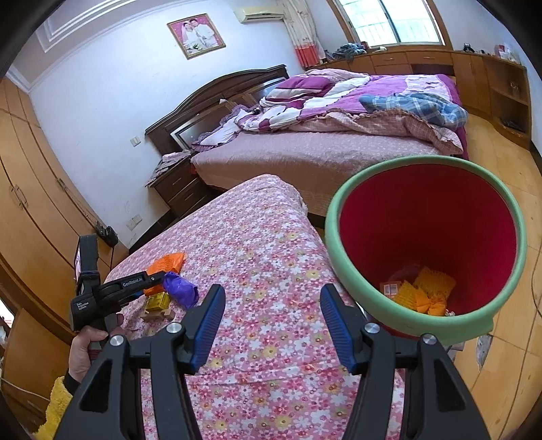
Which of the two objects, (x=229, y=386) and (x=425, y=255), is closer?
(x=229, y=386)

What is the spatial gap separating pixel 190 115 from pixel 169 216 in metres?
1.125

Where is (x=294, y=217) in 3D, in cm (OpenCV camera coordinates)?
(3.3, -2.6, 29.9)

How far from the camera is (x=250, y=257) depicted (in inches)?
10.63

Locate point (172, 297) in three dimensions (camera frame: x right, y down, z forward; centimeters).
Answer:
(-14.0, 8.8, 26.2)

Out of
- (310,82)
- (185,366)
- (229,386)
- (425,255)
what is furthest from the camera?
(310,82)

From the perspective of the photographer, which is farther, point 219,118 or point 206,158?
point 219,118

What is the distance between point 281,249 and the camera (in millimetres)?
255

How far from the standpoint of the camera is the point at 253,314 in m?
0.204

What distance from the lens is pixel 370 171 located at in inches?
10.03

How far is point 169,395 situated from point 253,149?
45.37 inches

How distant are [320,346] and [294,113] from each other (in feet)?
3.490

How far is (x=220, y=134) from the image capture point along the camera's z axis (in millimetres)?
1751

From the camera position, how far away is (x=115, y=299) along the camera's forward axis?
0.186 m

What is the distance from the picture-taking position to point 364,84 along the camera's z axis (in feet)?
4.210

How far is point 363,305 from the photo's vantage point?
15.8 cm

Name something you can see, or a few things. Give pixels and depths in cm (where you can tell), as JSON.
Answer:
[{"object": "wooden floor", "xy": [501, 169]}, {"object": "green-rimmed red bin", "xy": [342, 271], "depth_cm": 17.5}, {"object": "bed", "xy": [305, 156], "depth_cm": 74.2}, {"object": "orange wrapper", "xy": [166, 266], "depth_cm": 31.6}]
